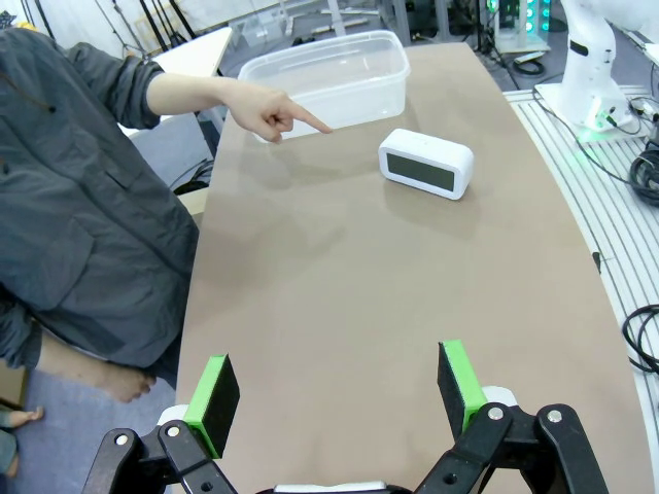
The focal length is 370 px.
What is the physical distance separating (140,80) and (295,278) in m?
0.415

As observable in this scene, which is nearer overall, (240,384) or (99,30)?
(240,384)

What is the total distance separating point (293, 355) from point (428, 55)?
0.731m

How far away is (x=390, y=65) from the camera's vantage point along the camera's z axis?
2.366 feet

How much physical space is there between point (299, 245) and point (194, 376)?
0.245 meters

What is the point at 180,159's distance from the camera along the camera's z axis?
2.381m

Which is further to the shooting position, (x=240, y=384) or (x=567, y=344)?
(x=240, y=384)

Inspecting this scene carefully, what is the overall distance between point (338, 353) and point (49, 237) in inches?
16.36

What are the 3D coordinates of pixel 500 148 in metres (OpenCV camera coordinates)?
(0.286, -0.177, 0.574)

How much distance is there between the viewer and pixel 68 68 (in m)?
0.430

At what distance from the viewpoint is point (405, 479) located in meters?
0.353

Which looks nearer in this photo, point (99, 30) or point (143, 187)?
point (143, 187)

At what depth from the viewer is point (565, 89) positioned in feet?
2.320

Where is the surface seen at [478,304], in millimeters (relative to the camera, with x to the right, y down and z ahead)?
(184, 64, 445)

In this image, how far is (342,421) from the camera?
40.6 centimetres

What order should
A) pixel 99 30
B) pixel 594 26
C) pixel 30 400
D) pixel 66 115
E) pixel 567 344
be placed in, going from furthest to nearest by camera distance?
pixel 99 30, pixel 30 400, pixel 594 26, pixel 66 115, pixel 567 344

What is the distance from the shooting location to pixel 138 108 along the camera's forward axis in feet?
1.756

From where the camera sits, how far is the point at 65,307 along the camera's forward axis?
43.8 cm

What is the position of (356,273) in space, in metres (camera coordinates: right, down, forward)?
(0.034, 0.027, 0.510)

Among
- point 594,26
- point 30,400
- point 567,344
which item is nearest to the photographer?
point 567,344

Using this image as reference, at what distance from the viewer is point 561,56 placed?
214.8 centimetres

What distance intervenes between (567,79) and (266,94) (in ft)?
2.289

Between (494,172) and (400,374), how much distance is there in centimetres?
35.0
